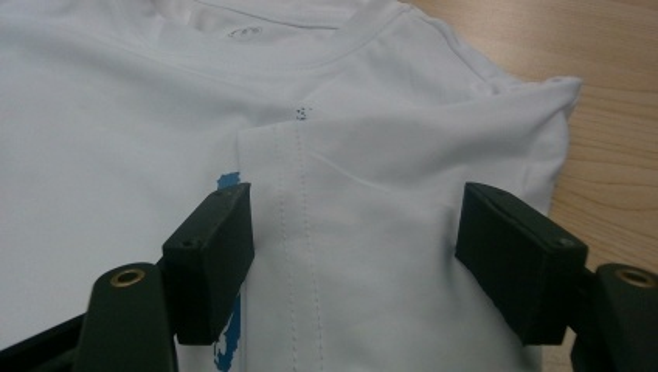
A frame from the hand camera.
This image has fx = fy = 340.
The nearer to the camera, of the spot at column 623, row 123 and the spot at column 418, row 179, is the spot at column 418, row 179.
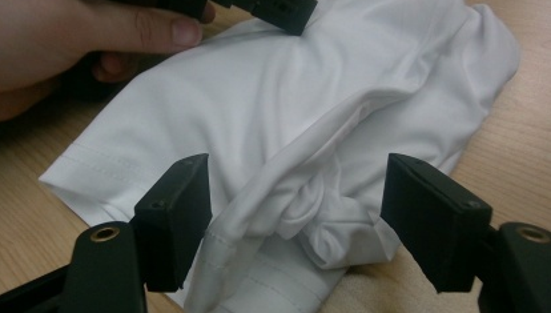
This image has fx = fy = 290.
The nearer to the camera, of the spot at column 135, row 225 and the spot at column 417, row 115, is the spot at column 135, row 225.
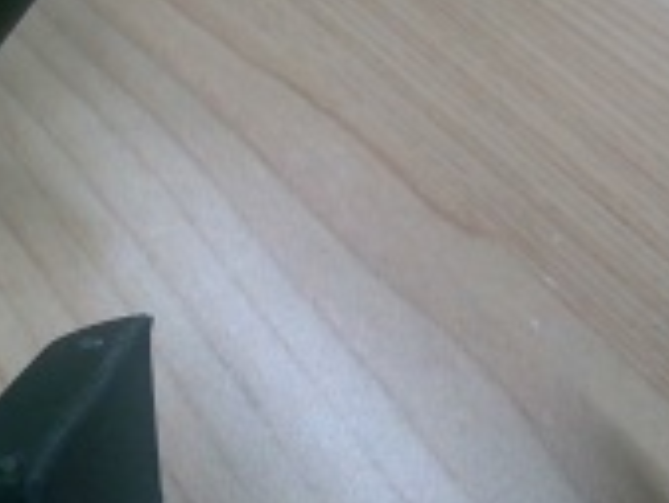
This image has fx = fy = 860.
The nearer to the camera, of the spot at column 532, row 172 and the spot at column 651, row 473, is the spot at column 651, row 473.
